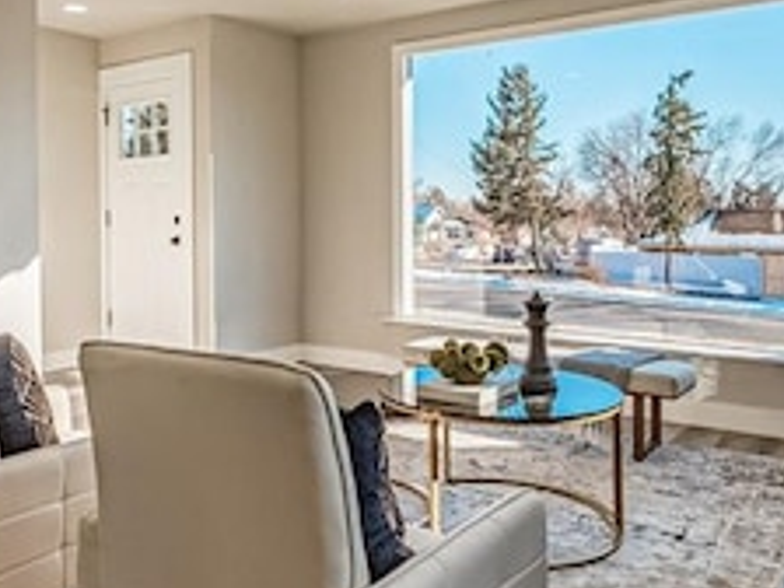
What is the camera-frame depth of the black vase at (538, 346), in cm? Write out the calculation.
Edge pixels: (538, 290), (537, 403)
Real size across the line of sight ≈ 40.6 cm
Apparent size = √((538 - 537)² + (403 - 290)²) = 113 px
Focal length ≈ 870 px
Distance = focal length · real size / apparent size = 870 · 40.6 / 113 = 312.6 cm
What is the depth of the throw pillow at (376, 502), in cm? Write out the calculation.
Edge pixels: (359, 402), (393, 571)
Real size across the line of sight ≈ 30.2 cm
Apparent size = √((393 - 359)² + (571 - 402)²) = 172 px
Distance = focal length · real size / apparent size = 870 · 30.2 / 172 = 152.8 cm
